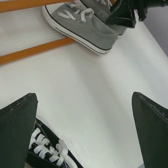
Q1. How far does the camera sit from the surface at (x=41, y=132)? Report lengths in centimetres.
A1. Approximately 41.1 centimetres

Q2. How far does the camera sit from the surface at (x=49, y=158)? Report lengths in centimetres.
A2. Approximately 37.1 centimetres

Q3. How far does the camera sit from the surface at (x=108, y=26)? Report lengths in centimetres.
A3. Approximately 56.1 centimetres

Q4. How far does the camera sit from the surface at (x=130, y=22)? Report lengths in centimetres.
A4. Approximately 43.5 centimetres

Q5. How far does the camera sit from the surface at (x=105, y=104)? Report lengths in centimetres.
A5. Approximately 55.0 centimetres

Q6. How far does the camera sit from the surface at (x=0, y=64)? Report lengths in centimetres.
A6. Approximately 48.0 centimetres

